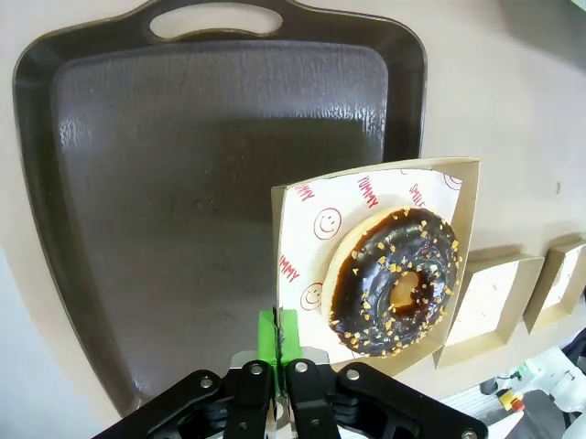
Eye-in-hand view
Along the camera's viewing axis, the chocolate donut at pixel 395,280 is 149 millimeters out.
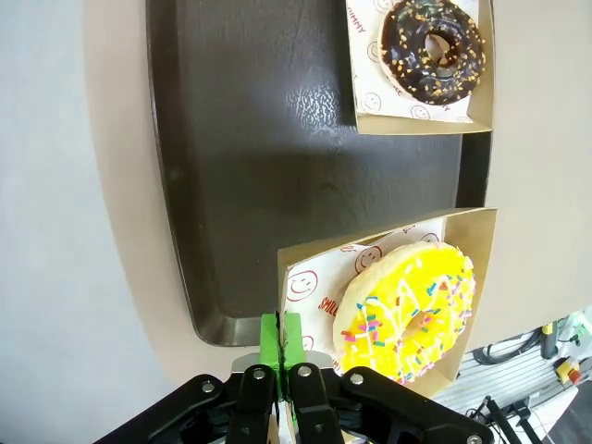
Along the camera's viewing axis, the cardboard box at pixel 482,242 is 169 millimeters out.
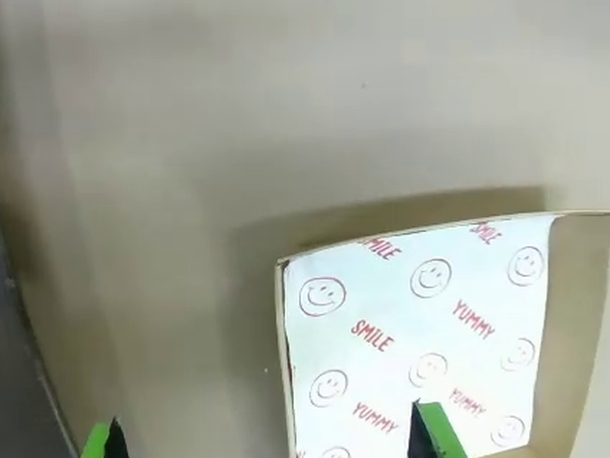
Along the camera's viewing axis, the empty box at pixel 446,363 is 216 millimeters out.
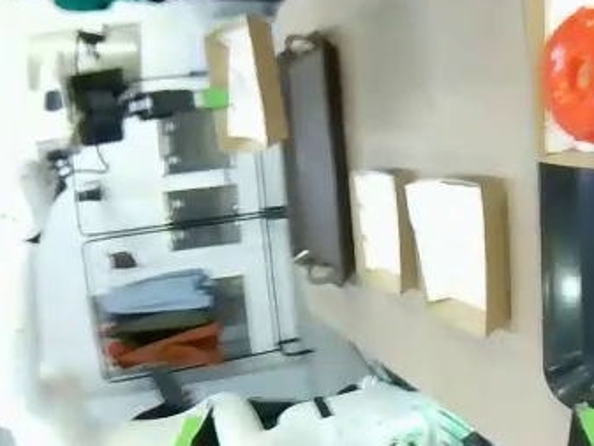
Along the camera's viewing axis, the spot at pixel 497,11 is 527 millimeters out.
